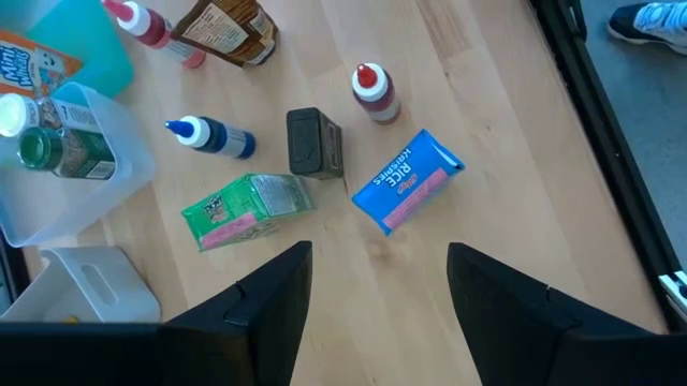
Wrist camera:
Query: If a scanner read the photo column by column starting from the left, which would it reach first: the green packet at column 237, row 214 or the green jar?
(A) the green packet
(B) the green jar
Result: (B)
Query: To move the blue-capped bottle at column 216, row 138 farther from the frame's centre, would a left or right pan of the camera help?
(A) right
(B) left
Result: (A)
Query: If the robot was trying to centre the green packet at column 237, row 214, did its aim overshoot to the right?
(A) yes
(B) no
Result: (A)
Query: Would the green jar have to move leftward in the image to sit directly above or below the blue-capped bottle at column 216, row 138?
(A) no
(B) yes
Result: (A)
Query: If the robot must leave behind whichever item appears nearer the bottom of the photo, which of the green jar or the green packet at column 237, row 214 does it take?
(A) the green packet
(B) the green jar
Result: (B)
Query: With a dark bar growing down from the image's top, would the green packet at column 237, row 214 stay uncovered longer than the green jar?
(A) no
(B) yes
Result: (B)
